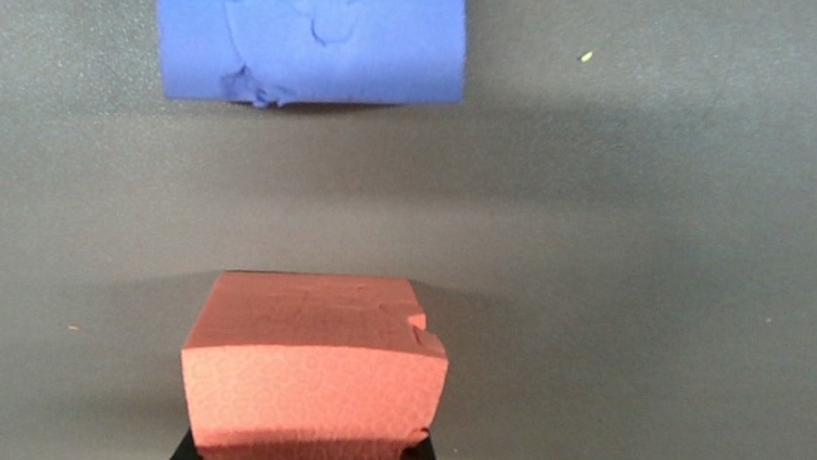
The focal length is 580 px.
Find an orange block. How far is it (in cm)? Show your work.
Position in the image: (314, 372)
Opposite edges: (191, 427), (426, 427)
Size in pixels = 426 - 191 = 235 px
Physical size ≈ 5.4 cm
Depth = focal length * physical size / size in pixels = 580 * 5.4 / 235 = 13.3 cm
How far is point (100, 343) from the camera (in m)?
0.191
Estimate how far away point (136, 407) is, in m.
0.197
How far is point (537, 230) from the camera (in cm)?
18.4
